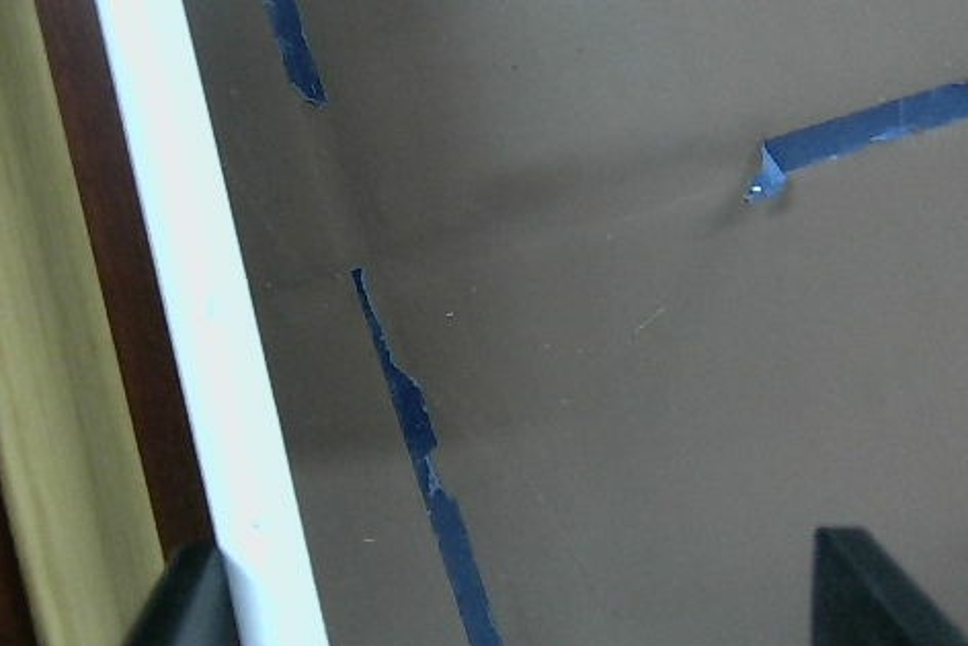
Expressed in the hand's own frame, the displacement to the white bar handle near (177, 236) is 2.0 inches left, 2.3 inches up and 0.8 inches back.
